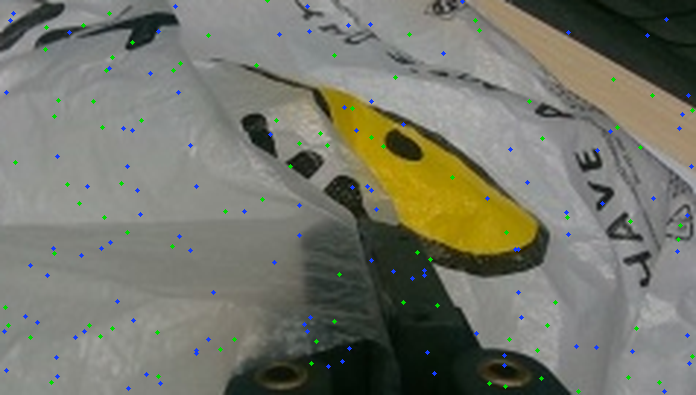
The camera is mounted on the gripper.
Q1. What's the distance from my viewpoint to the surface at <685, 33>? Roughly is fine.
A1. approx. 1.72 m

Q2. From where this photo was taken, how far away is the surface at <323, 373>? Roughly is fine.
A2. approx. 0.07 m

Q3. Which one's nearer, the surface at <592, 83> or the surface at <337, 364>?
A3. the surface at <337, 364>

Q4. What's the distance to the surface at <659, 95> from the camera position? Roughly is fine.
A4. approx. 0.45 m

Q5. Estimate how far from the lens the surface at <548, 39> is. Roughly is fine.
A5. approx. 0.45 m

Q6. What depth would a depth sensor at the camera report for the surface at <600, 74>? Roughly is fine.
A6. approx. 0.44 m

